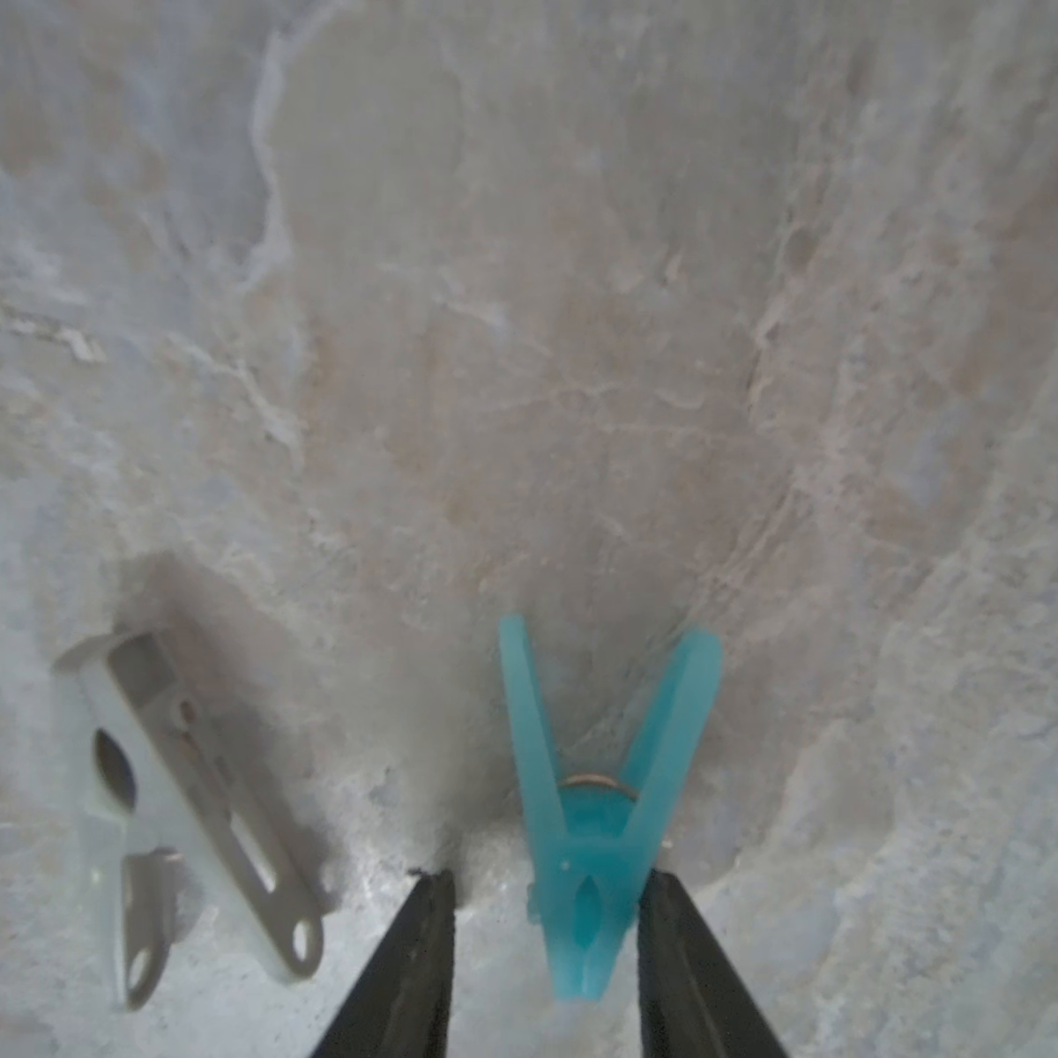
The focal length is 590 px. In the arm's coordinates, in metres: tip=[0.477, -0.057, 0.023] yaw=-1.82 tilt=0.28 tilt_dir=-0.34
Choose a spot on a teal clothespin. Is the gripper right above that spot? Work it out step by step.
Teal clothespin: at (595, 805)
Where the gripper would land: (548, 900)
Offset right in the picture ≈ 0.007 m
Offset up in the picture ≈ 0.018 m
Picture right, in the arm's axes = (cos(yaw), sin(yaw)) = (cos(-1.82), sin(-1.82)) = (-0.247, -0.969)
Picture up, in the arm's axes = (-sin(yaw), cos(yaw)) = (0.969, -0.247)
Move = offset right × picture right + offset up × picture up = 0.007 × (-0.247, -0.969) + 0.018 × (0.969, -0.247) = (0.016, -0.011) m
Goal = tip + move = (0.477, -0.057) + (0.016, -0.011) = (0.493, -0.068) m
Distance to move = √(0.016² + (-0.011)²) = 0.019 m
Lined up (within 0.02 m)? 0.019 < 0.02, so yes
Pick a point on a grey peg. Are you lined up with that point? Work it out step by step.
Grey peg: at (182, 805)
Where the gripper would land: (548, 900)
Offset right in the picture ≈ -0.052 m
Offset up in the picture ≈ 0.021 m
Picture right, in the arm's axes = (cos(yaw), sin(yaw)) = (cos(-1.82), sin(-1.82)) = (-0.247, -0.969)
Picture up, in the arm's axes = (-sin(yaw), cos(yaw)) = (0.969, -0.247)
Move = offset right × picture right + offset up × picture up = -0.052 × (-0.247, -0.969) + 0.021 × (0.969, -0.247) = (0.033, 0.045) m
Goal = tip + move = (0.477, -0.057) + (0.033, 0.045) = (0.510, -0.012) m
Distance to move = √(0.033² + 0.045²) = 0.056 m
Lined up (within 0.02 m)? 0.056 ≥ 0.02, so no
